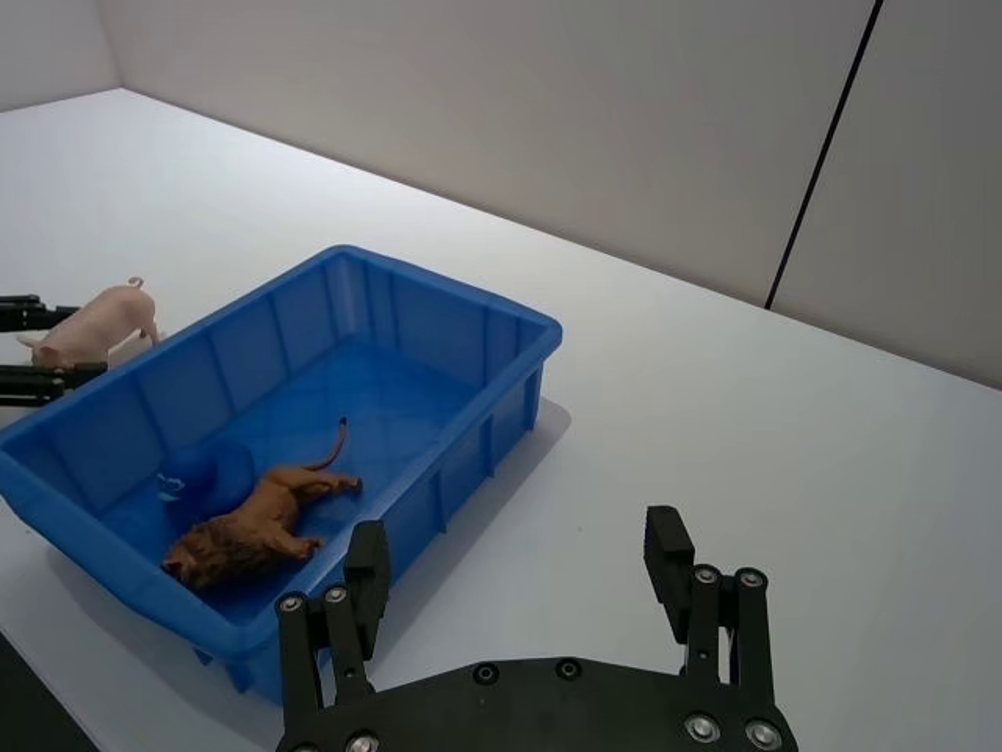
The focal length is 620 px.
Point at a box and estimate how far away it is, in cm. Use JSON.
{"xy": [468, 321], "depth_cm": 39.4}
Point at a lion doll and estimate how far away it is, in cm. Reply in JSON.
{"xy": [251, 525], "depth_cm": 29.3}
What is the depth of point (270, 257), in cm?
55.8
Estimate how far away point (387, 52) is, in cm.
62.0
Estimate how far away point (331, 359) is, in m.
0.44
